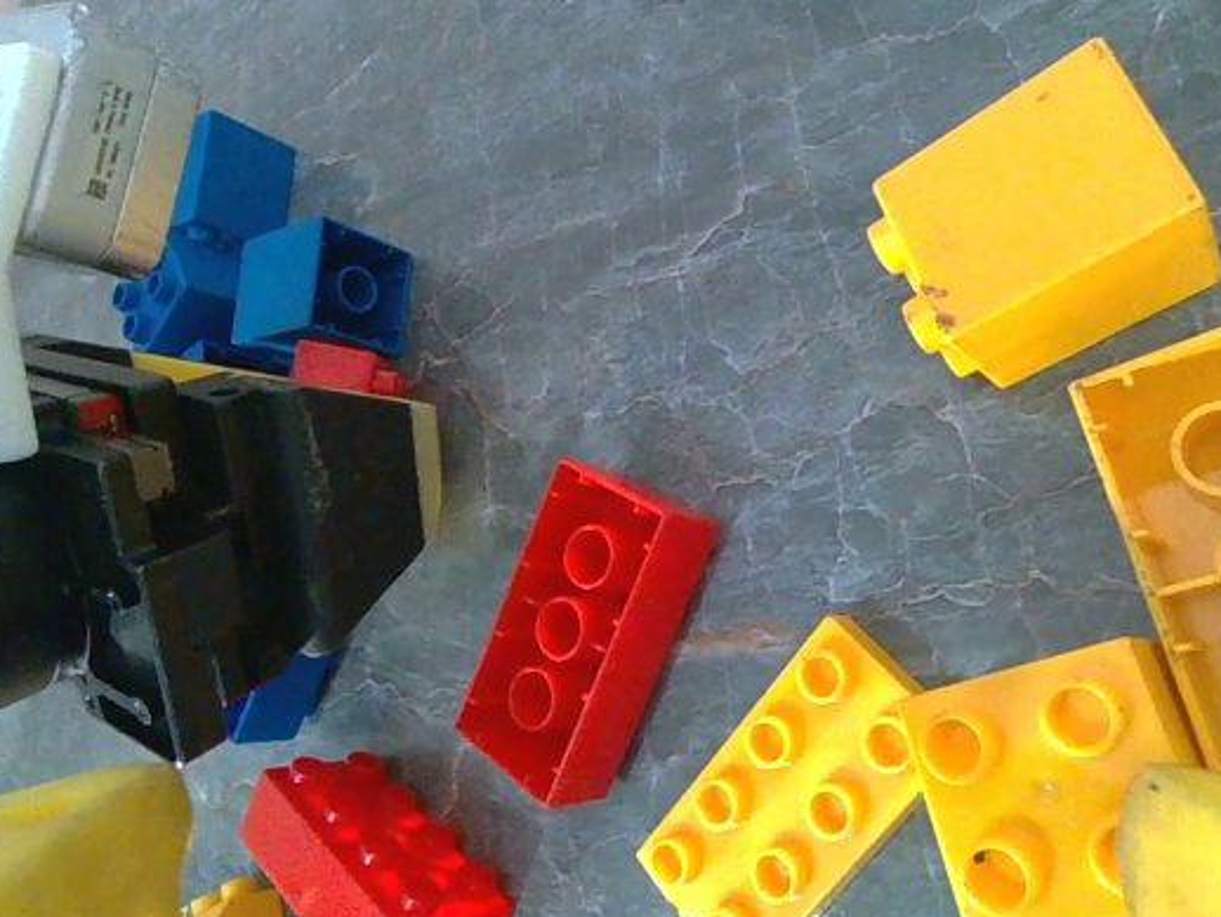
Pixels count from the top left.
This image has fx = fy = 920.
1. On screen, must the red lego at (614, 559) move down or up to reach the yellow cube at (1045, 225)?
up
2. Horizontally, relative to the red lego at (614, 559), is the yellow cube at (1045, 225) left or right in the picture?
right
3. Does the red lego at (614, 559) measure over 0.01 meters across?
Yes.
